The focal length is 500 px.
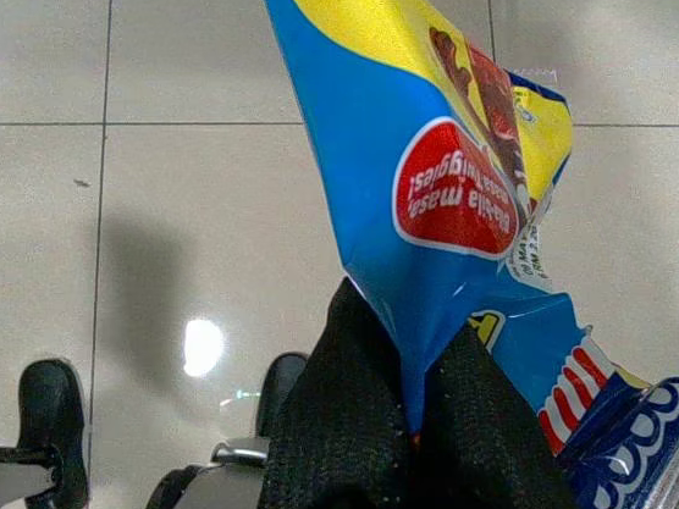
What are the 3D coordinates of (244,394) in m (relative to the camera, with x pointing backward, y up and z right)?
(-0.633, -0.179, -0.120)

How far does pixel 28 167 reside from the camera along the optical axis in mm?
675

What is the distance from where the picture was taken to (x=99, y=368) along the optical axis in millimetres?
632

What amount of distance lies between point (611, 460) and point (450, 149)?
3.46 inches

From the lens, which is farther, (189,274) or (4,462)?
(189,274)

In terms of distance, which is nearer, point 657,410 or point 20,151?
point 657,410

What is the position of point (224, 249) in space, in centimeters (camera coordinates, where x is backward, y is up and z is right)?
(-66.8, 0.6, -15.4)

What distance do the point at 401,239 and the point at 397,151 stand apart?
14 millimetres

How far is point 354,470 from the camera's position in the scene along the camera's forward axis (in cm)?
5.5

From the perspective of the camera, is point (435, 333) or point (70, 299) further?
point (70, 299)

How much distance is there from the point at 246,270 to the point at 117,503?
12.66 inches

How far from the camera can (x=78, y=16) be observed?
72.4 cm

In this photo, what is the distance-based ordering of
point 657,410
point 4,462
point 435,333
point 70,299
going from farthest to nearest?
point 70,299
point 4,462
point 657,410
point 435,333

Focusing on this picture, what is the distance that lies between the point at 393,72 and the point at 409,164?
16 mm

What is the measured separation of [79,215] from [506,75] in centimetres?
65.6

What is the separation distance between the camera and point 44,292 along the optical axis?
64.6cm

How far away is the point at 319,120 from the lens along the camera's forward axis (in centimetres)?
8.1

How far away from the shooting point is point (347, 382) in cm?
6.2

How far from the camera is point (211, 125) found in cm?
69.8

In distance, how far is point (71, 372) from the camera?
622 millimetres

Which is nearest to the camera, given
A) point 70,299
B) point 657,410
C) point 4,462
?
point 657,410

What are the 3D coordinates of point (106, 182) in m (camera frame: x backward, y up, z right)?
(-0.676, 0.097, -0.312)

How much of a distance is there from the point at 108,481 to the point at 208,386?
0.529 ft
